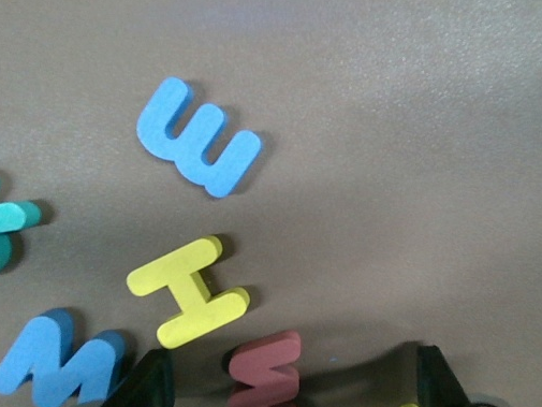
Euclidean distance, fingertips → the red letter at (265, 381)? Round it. 1 inch.
